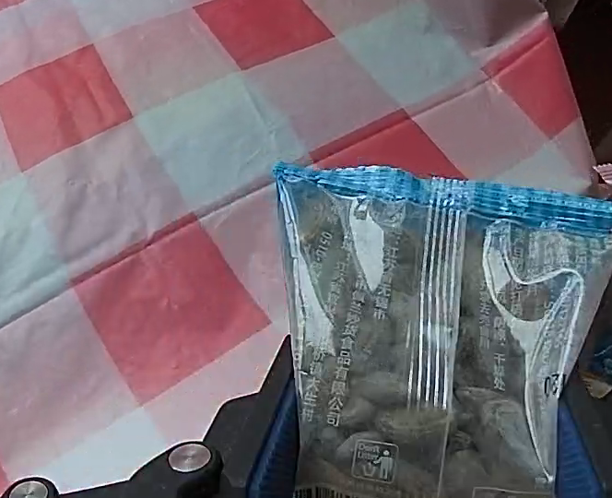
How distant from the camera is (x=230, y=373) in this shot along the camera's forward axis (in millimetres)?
193

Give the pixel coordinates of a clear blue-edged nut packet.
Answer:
[446, 351]

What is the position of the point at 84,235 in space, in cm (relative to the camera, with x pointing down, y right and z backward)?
(-0.4, -8.7, -21.0)

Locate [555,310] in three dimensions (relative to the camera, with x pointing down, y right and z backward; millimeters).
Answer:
(12, 47, -101)

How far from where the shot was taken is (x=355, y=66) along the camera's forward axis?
27.2cm

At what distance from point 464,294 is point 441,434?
0.027 meters

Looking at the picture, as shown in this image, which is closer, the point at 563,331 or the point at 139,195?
the point at 563,331

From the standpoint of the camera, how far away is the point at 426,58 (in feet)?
0.922

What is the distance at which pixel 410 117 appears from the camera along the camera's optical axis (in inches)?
10.30

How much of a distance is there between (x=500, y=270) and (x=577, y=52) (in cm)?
156.2

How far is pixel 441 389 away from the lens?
10.0 cm

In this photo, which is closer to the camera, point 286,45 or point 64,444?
point 64,444

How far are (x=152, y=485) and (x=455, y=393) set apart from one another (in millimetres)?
56

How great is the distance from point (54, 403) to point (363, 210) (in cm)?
13.5

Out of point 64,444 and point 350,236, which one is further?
point 64,444

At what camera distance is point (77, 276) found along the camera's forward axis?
203 mm

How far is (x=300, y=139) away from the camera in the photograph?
0.805 feet

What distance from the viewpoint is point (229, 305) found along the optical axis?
0.675ft
